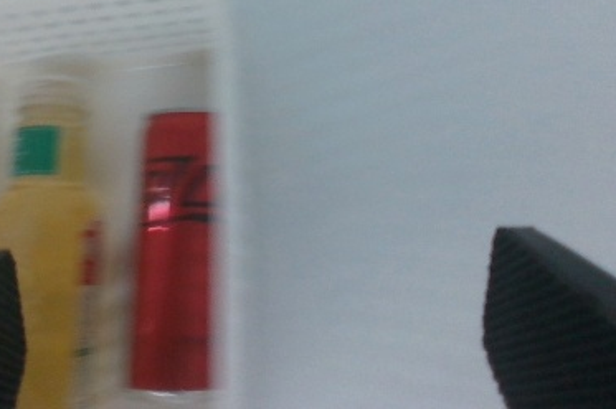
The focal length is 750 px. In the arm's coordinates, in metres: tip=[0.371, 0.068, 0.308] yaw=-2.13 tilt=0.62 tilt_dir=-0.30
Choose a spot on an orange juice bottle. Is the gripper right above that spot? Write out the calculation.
Orange juice bottle: at (47, 261)
Where the gripper would land: (341, 279)
Offset right in the image: about -0.139 m
Offset up in the image: about 0.016 m
Image right, in the arm's axes = (cos(yaw), sin(yaw)) = (cos(-2.13), sin(-2.13)) = (-0.531, -0.848)
Image up, in the arm's axes = (-sin(yaw), cos(yaw)) = (0.848, -0.531)
Move = offset right * image right + offset up * image up = -0.139 * (-0.531, -0.848) + 0.016 * (0.848, -0.531) = (0.087, 0.109) m
Target = tip + move = (0.371, 0.068) + (0.087, 0.109) = (0.458, 0.177) m
Length of the move = sqrt(0.087^2 + 0.109^2) = 0.139 m
Lined up (within 0.02 m)? 0.139 >= 0.02, so no
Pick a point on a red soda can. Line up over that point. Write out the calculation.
Red soda can: at (174, 251)
Where the gripper would land: (341, 279)
Offset right in the image: about -0.077 m
Offset up in the image: about 0.018 m
Image right, in the arm's axes = (cos(yaw), sin(yaw)) = (cos(-2.13), sin(-2.13)) = (-0.531, -0.848)
Image up, in the arm's axes = (-sin(yaw), cos(yaw)) = (0.848, -0.531)
Move = offset right * image right + offset up * image up = -0.077 * (-0.531, -0.848) + 0.018 * (0.848, -0.531) = (0.056, 0.056) m
Target = tip + move = (0.371, 0.068) + (0.056, 0.056) = (0.427, 0.124) m
Length of the move = sqrt(0.056^2 + 0.056^2) = 0.079 m
Already lined up (within 0.02 m)? 0.079 >= 0.02, so no
